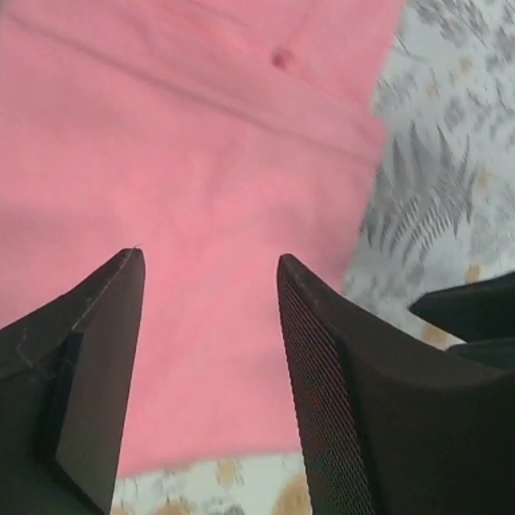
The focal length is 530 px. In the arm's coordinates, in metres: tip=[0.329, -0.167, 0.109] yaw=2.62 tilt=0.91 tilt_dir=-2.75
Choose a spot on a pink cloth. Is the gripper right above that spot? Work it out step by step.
Pink cloth: at (196, 24)
Where the gripper would land: (76, 209)
Gap right in the image ≈ 0.059 m
Gap up in the image ≈ 0.078 m
Image right, in the arm's axes = (cos(yaw), sin(yaw)) = (cos(2.62), sin(2.62)) = (-0.867, 0.498)
Image up, in the arm's axes = (-sin(yaw), cos(yaw)) = (-0.498, -0.867)
Move = gap right × image right + gap up × image up = 0.059 × (-0.867, 0.498) + 0.078 × (-0.498, -0.867) = (-0.090, -0.038) m
Goal = tip + move = (0.329, -0.167) + (-0.090, -0.038) = (0.239, -0.205) m
Length of the move = √((-0.090)² + (-0.038)²) = 0.098 m
Lined up (within 0.02 m)? 0.098 ≥ 0.02, so no
